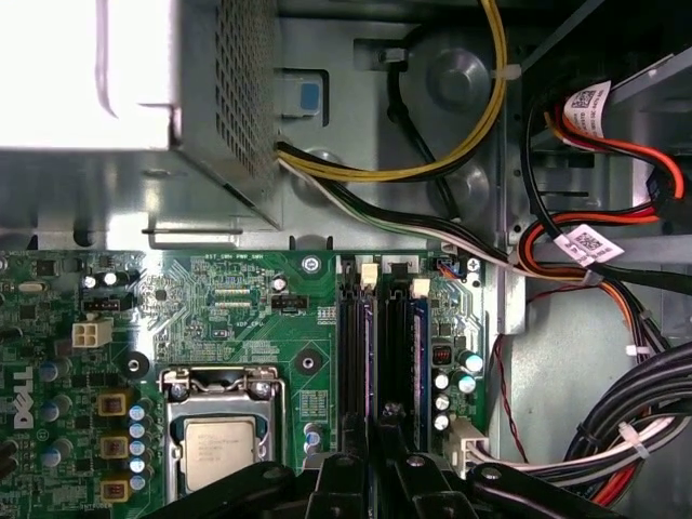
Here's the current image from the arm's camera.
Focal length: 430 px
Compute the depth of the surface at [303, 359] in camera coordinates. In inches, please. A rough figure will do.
The depth is 7 in.
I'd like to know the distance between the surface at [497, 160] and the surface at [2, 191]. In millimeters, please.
Around 190 mm.
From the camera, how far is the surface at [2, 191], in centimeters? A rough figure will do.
8 cm.
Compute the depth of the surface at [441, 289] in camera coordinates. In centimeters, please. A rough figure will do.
Roughly 19 cm from the viewpoint.
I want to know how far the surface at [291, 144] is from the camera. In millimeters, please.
Maybe 184 mm.
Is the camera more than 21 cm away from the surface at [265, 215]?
No.
